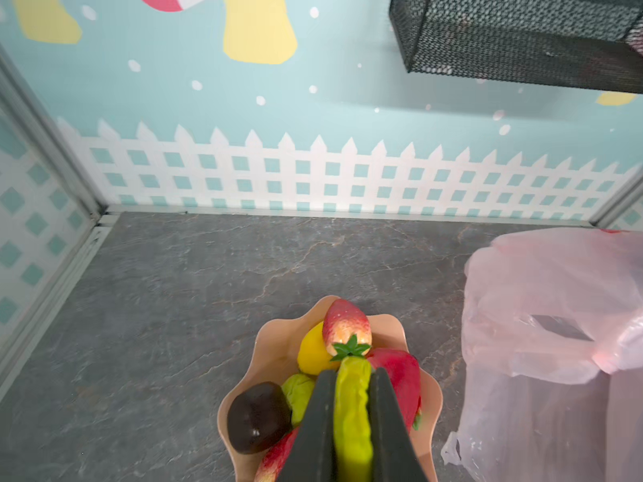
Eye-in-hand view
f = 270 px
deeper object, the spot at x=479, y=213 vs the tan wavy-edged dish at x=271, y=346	the spot at x=479, y=213
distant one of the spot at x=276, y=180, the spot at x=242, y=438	the spot at x=276, y=180
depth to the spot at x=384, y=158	53.3 cm
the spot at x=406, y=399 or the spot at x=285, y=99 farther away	the spot at x=285, y=99
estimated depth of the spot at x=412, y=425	31.5 cm
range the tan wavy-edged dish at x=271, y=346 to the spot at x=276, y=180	32.2 cm
